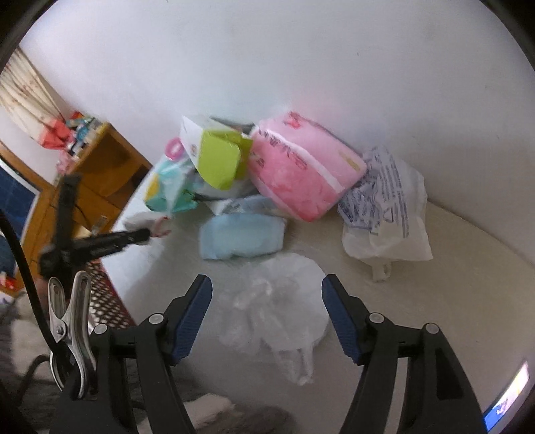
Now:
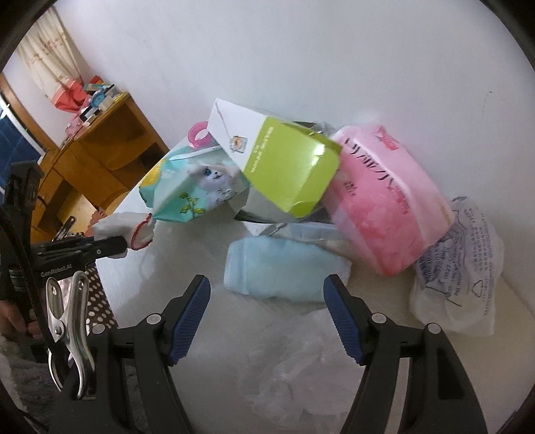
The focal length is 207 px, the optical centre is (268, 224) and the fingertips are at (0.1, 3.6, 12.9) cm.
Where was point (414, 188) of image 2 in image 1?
[314, 150]
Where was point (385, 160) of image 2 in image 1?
[288, 136]
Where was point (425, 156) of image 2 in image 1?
[337, 123]
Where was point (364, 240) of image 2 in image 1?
[277, 195]
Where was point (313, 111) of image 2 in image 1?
[249, 110]
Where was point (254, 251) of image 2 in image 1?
[218, 227]
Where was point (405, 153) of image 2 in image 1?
[310, 126]
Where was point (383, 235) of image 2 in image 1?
[289, 189]
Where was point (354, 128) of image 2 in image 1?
[267, 120]
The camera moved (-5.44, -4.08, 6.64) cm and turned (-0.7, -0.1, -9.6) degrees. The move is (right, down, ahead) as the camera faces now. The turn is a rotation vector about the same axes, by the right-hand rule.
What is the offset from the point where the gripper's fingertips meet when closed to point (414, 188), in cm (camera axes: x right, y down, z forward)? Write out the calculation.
Same point in image 1: (314, 150)
Lens distortion: too large to triangulate
Estimated depth: about 12.8 cm
Right of the camera: about 11.3 cm
Down from the camera: about -2.8 cm
Offset = (right, down, depth) - fingertips = (11.3, -2.8, 12.8) - (0.1, 3.6, 12.9) = (11.2, -6.4, -0.1) cm
Between the fingers? no
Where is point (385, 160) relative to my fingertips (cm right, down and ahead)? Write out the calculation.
Same point in image 1: (288, 136)
Lens distortion: too large to triangulate
Estimated depth: about 12.8 cm
Right of the camera: about 8.5 cm
Down from the camera: about -4.7 cm
Offset = (right, down, depth) - fingertips = (8.5, -4.7, 12.8) - (0.1, 3.6, 12.9) = (8.4, -8.3, -0.1) cm
Between the fingers? no
